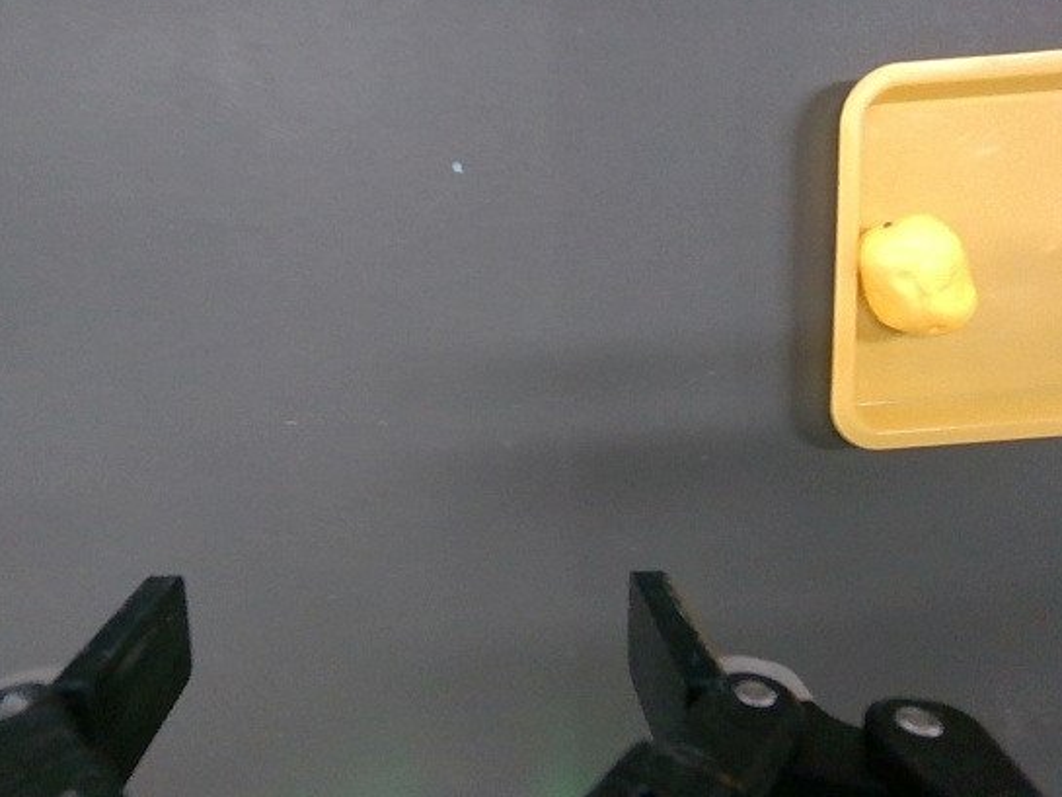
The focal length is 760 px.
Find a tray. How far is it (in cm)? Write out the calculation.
Pixel: (965, 139)
Opposite edges: (953, 59), (953, 441)
Span in pixels = 441 - 59 = 382 px
Real span ~ 26.4 cm
Distance from the camera = focal length * real span / span in pixels = 760 * 26.4 / 382 = 52.5 cm
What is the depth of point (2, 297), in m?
0.54
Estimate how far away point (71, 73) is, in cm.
50.4
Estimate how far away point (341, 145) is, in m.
0.52
